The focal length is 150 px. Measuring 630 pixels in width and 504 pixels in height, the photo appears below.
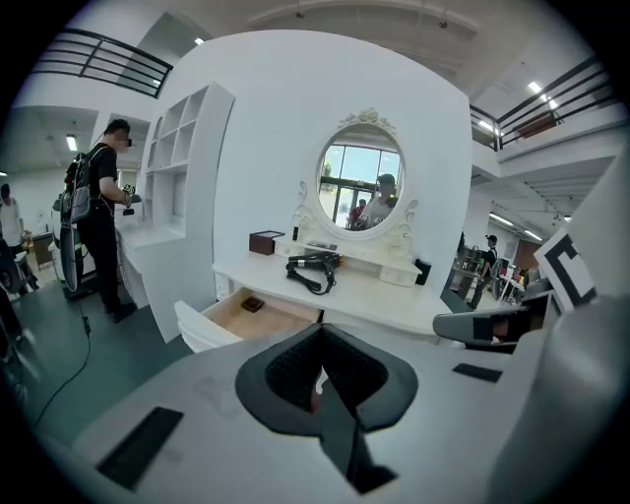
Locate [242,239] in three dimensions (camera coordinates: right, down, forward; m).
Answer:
(-0.536, -0.092, 0.997)

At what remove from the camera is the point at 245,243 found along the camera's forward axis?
39.21 inches

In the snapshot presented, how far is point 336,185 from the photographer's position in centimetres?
74.8

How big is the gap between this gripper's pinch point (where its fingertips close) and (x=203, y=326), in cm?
35.6

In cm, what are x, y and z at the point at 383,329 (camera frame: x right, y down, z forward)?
(19.6, 23.0, 39.5)

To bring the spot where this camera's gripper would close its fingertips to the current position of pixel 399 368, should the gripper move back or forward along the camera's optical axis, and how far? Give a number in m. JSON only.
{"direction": "back", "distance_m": 0.059}

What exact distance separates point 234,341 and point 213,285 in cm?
115.7

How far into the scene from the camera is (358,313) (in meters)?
0.412

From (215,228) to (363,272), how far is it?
3.760ft

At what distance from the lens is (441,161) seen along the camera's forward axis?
56.3 centimetres

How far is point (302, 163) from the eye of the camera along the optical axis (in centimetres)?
76.2

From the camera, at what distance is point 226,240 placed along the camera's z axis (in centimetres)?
104.3

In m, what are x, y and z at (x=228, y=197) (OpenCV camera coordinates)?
(-0.651, -0.405, 0.961)

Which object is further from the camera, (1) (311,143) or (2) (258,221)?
(2) (258,221)

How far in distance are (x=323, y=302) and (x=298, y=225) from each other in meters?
0.493

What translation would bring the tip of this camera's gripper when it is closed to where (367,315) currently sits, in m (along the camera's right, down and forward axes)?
(0.139, 0.132, 0.295)

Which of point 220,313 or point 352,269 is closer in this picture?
point 220,313

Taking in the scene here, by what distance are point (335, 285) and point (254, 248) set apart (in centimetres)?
47.7

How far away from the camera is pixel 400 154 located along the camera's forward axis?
616 millimetres

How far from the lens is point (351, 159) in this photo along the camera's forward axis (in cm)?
69.7

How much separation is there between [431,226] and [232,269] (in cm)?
94.6

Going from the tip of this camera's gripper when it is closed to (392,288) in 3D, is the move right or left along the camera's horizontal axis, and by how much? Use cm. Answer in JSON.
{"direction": "right", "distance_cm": 31.0}

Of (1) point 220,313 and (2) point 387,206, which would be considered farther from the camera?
(2) point 387,206

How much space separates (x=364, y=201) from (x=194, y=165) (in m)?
1.118

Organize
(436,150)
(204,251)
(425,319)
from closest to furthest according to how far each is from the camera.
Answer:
(425,319) → (436,150) → (204,251)

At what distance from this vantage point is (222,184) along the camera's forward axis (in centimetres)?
95.4

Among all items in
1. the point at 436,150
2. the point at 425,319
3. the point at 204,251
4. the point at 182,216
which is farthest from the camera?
the point at 204,251
